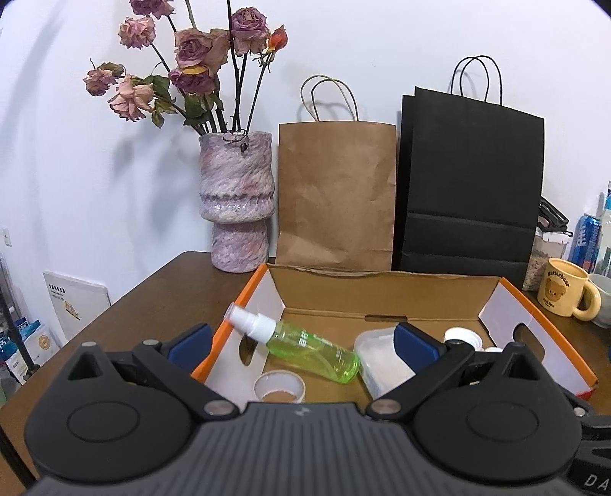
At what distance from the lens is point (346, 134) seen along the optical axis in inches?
17.51

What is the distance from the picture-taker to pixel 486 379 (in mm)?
64

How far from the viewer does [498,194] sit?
0.379 meters

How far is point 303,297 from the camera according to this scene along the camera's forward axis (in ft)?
1.220

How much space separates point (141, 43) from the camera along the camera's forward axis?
33.0 centimetres

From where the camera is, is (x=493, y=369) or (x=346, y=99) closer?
(x=493, y=369)

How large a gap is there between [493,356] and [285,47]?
58.0 centimetres

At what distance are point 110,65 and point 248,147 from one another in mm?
338

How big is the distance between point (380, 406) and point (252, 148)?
1.407 ft

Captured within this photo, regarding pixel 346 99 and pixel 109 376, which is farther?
pixel 346 99

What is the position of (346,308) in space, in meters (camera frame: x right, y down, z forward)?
(0.057, 0.071, 0.371)

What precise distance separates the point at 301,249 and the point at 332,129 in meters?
0.218

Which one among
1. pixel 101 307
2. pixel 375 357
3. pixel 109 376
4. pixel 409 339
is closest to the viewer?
pixel 109 376

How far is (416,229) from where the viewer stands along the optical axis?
0.422 meters

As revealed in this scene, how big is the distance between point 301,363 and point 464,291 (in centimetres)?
24.7

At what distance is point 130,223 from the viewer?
63.6cm

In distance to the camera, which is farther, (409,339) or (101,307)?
(101,307)

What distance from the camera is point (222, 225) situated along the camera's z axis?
473mm

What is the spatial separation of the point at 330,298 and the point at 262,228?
204 mm

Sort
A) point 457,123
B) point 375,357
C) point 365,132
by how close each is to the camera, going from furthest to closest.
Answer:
point 365,132 → point 457,123 → point 375,357

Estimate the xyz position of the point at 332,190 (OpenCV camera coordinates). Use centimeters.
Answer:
(4.8, -10.8, 47.2)

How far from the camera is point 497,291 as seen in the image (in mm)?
327

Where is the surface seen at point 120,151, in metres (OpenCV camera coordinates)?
(-0.458, -0.259, 0.571)
